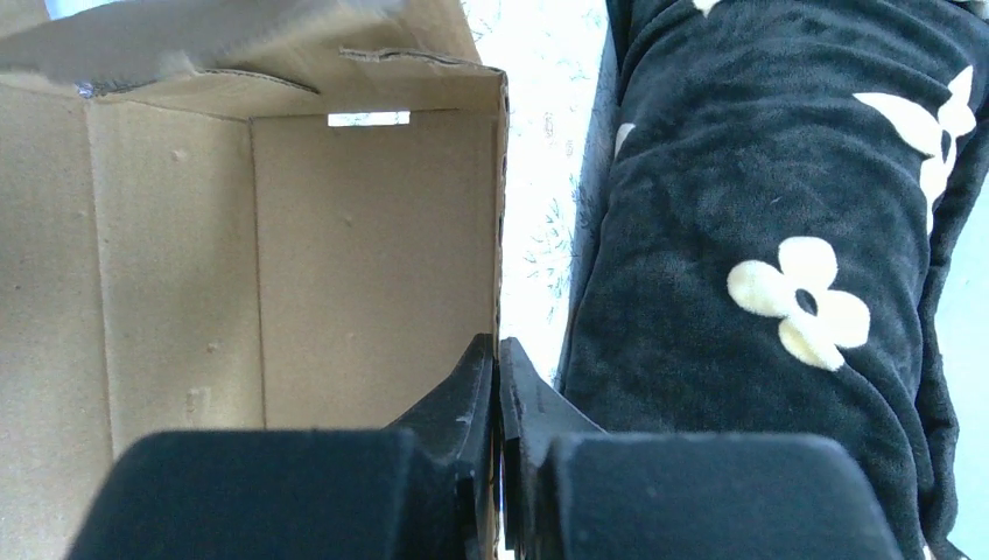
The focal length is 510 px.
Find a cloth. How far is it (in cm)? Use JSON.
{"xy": [801, 163], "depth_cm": 38.5}
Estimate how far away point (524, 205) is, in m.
0.369
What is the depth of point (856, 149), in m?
0.384
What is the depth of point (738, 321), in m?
0.384
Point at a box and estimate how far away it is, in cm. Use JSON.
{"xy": [252, 256], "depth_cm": 18.6}
